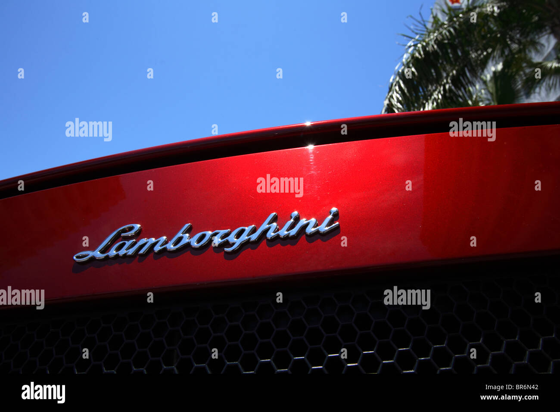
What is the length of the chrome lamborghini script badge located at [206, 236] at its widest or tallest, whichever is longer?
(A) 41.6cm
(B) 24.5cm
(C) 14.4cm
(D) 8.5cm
(B)
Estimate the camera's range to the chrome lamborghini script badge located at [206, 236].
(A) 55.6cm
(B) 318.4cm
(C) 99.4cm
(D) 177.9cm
(A)
